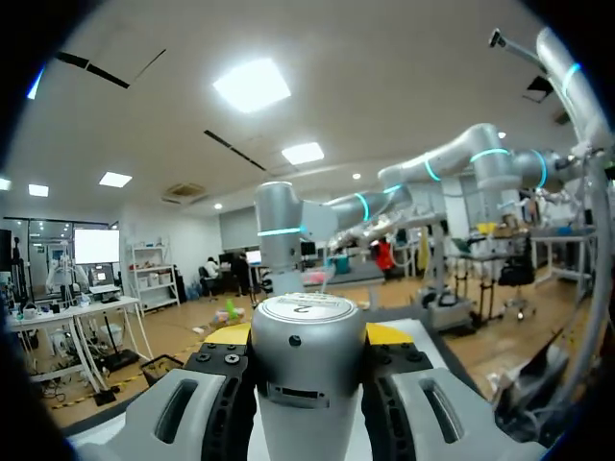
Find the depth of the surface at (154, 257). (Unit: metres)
3.918m

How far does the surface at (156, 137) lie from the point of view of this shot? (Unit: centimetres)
178.9cm

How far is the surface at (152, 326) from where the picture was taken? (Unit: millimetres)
2421mm

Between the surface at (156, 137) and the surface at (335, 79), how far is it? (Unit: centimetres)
226.5cm

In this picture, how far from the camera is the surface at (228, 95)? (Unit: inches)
58.3in

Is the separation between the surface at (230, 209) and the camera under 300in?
yes

